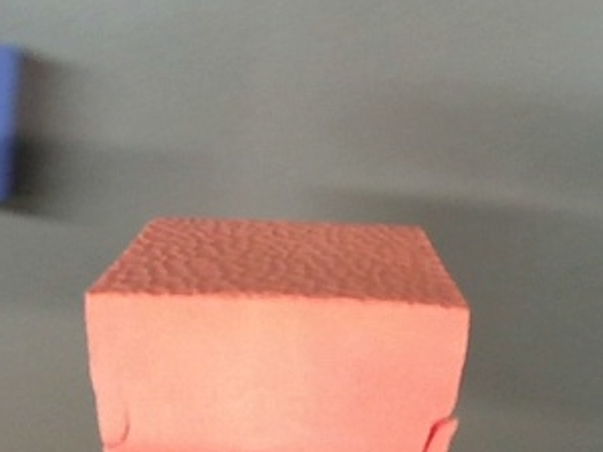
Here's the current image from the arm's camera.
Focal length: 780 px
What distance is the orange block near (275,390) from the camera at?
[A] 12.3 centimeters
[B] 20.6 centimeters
[A]
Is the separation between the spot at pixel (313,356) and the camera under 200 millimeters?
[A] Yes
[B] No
[A]
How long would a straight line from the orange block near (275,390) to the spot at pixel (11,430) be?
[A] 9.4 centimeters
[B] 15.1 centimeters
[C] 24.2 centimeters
[C]
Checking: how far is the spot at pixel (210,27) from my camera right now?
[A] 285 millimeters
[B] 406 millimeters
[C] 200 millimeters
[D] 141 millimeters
[A]
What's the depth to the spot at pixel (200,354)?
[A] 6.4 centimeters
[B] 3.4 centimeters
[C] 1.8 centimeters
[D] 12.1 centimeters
[D]
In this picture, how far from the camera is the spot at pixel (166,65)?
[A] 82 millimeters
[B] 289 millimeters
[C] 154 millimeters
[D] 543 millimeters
[B]
